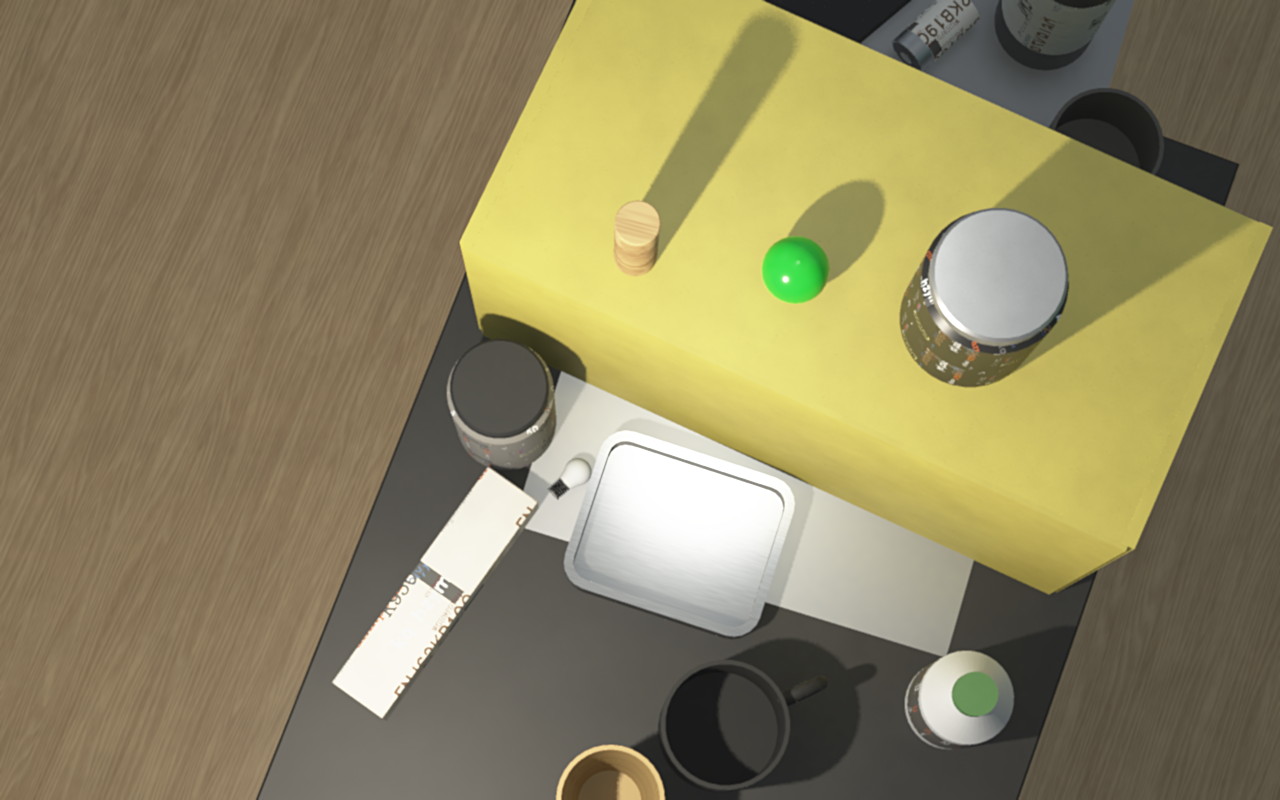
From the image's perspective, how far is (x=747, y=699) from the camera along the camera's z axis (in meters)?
1.919

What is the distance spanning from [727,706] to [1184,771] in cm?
94.5

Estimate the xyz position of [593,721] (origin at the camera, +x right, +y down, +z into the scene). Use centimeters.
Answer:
(-3.4, 23.3, 191.9)

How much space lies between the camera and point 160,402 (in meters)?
2.756

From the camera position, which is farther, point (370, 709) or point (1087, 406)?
point (370, 709)

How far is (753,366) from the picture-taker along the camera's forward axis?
65.92 inches

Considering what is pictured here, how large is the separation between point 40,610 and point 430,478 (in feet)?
2.992

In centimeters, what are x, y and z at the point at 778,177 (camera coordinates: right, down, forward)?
(8.9, -14.2, 169.5)

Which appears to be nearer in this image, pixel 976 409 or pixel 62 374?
pixel 976 409

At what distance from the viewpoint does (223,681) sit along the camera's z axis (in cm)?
270.9

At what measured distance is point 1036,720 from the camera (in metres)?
1.924

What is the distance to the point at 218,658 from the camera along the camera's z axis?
2712mm

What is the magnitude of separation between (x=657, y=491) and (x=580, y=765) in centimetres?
22.7

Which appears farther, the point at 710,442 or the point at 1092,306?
the point at 710,442

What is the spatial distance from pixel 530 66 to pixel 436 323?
295mm

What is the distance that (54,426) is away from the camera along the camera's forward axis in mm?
2750

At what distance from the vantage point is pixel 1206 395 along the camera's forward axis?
277.4cm
